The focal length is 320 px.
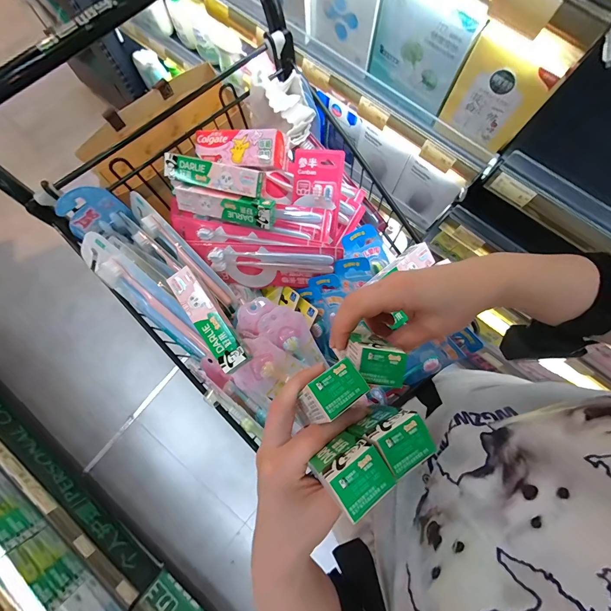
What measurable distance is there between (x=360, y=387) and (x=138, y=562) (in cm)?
146.8

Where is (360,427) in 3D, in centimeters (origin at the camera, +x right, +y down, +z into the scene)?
(4.0, 8.8, 23.0)

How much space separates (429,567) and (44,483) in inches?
56.51

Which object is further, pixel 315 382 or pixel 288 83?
pixel 288 83

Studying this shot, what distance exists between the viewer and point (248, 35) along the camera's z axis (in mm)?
670

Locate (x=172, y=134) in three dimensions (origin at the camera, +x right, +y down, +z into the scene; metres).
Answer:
(-0.273, -0.352, 0.651)

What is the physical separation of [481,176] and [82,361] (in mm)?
1605

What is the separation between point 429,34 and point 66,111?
2244 mm

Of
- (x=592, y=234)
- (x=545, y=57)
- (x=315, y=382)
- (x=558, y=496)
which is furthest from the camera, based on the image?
(x=592, y=234)

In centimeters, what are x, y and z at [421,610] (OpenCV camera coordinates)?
(8.3, 21.9, 22.7)

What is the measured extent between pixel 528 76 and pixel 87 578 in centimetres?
163.8

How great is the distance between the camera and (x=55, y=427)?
1421mm

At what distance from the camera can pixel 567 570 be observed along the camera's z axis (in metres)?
0.190

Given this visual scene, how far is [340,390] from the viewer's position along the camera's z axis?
202 millimetres

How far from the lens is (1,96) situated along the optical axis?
1.342 feet

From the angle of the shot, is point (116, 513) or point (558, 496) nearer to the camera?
point (558, 496)

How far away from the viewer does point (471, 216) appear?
2.270 ft

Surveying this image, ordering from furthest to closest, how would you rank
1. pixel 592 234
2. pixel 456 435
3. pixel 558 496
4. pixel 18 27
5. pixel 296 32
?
pixel 18 27, pixel 296 32, pixel 592 234, pixel 456 435, pixel 558 496

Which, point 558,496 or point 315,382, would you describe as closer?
point 315,382

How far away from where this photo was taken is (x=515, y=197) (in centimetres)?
55.7

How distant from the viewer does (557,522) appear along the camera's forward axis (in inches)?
8.43

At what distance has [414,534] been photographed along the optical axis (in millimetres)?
284

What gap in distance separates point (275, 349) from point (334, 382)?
0.791 feet
